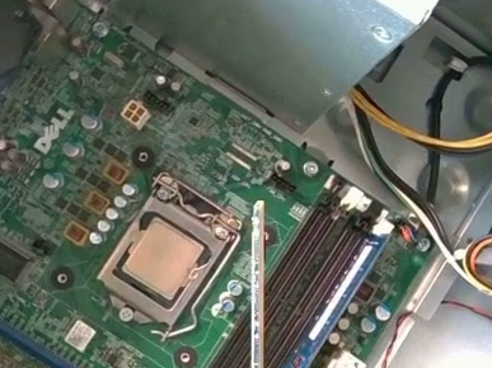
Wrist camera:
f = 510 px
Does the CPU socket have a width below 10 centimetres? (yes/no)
Yes.
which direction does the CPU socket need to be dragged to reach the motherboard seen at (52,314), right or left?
Left.
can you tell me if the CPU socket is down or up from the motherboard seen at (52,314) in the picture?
Up.
